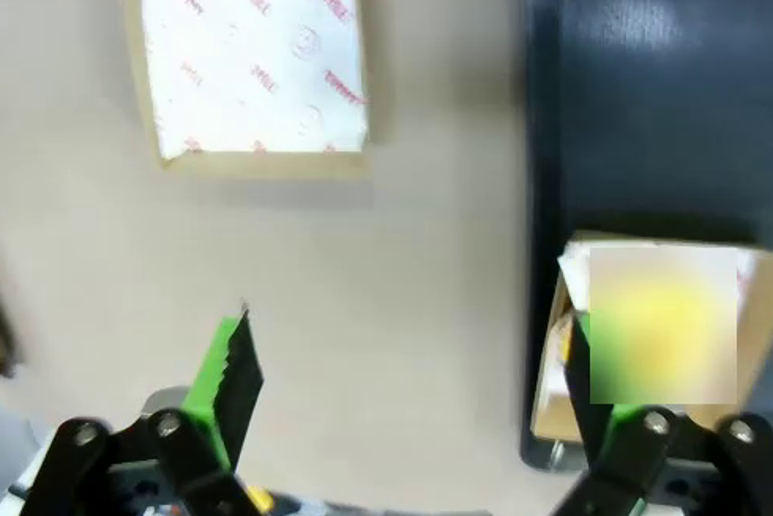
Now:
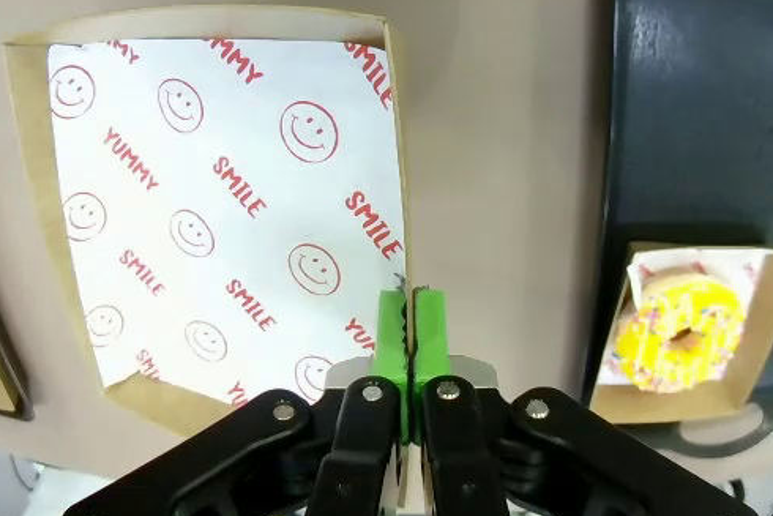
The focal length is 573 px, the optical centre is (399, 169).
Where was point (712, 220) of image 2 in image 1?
[680, 209]
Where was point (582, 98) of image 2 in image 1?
[509, 60]
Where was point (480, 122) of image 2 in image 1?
[393, 87]
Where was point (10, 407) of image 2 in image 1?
out of view
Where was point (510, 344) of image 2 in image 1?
[450, 337]
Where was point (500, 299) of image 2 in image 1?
[434, 286]
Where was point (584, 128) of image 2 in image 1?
[513, 95]
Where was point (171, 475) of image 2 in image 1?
on the gripper
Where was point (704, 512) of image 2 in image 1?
on the gripper
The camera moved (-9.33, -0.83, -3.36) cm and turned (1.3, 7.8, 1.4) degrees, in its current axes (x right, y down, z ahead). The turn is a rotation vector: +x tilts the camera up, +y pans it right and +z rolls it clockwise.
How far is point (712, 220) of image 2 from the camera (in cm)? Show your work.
In image 1: (680, 209)
Lens distortion: too large to triangulate
Depth ≈ 34.2 cm
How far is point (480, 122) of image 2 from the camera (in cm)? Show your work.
In image 1: (393, 87)
Lens distortion: small
Corrected for the turn = (393, 87) rotated by (-1.3, -7.8, -1.4) degrees = (313, 101)
Disparity in x = 313 - 480 = -167 px
Pixels from centre = 313 - 399 = -86 px
Depth = (focal length · move right - pixels from centre · move ahead) / disparity = (573 · (-9.33) - (-86) · (-3.36)) / (-167) = (-5346.09 - 288.96) / (-167) = -5635.05 / (-167) = 33.7 cm
